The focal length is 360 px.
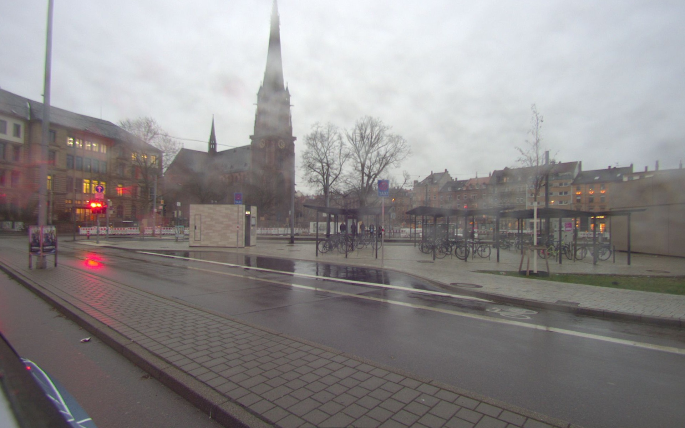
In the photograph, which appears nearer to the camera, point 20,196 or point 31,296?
point 31,296

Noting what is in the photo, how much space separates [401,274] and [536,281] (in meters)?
3.88

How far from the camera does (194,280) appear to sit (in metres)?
23.2

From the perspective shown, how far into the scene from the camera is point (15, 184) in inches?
2538

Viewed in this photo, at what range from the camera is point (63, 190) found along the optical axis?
6847 cm

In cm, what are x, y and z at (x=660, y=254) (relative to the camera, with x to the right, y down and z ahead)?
(1898, 240, 2089)

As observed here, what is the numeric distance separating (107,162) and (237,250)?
71325 mm

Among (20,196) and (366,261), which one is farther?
(20,196)

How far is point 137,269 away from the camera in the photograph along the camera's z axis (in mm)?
11689

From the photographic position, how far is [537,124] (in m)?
12.6

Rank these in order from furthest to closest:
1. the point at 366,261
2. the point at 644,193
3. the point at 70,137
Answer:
1. the point at 70,137
2. the point at 644,193
3. the point at 366,261

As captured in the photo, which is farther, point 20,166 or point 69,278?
point 20,166

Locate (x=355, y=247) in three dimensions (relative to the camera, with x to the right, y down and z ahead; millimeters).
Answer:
(1232, 2243, 23520)

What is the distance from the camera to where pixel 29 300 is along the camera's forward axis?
688 cm

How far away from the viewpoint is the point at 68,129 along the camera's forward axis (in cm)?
6889

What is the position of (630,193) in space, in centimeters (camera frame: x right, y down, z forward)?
(1899, -120, 2307)

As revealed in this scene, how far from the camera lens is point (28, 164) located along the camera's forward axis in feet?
211

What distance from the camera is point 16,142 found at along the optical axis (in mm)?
62426

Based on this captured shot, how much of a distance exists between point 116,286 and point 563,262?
58.7 ft

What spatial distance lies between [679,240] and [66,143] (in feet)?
289

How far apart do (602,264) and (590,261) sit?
797 millimetres

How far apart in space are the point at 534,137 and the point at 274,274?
10.1 m

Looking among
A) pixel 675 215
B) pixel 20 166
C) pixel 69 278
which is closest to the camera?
pixel 69 278
